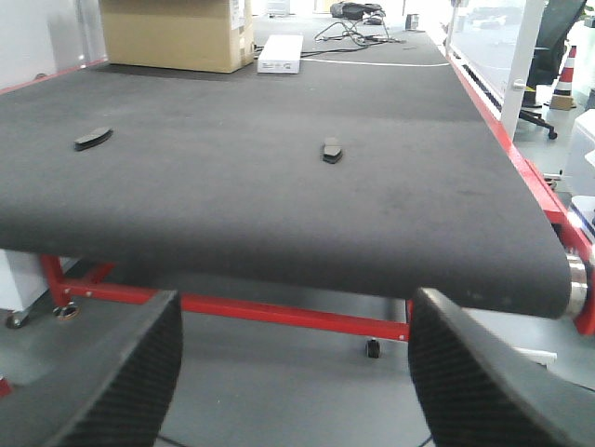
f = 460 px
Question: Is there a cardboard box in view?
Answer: yes

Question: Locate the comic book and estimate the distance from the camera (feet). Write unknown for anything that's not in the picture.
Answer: unknown

